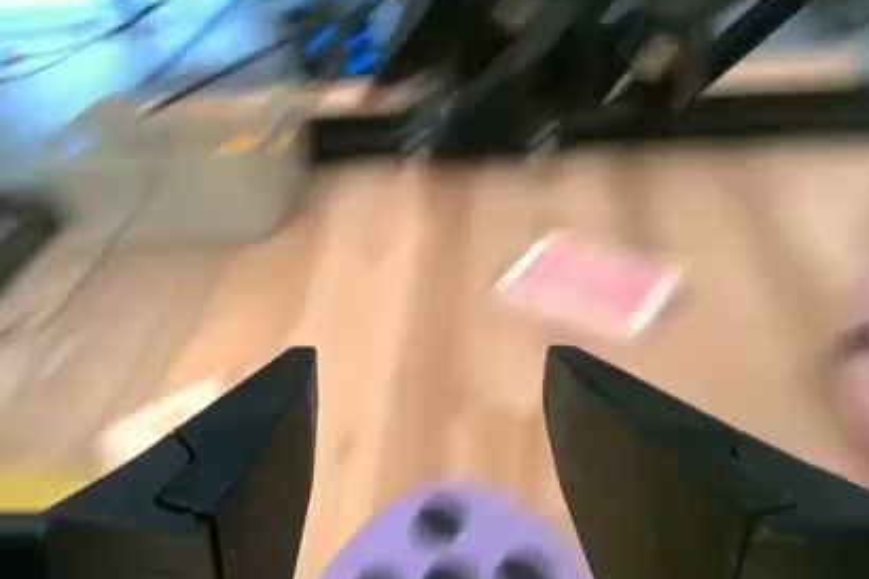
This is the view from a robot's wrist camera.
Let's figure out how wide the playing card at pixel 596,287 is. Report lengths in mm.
92

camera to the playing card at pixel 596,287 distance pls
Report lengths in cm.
41.4

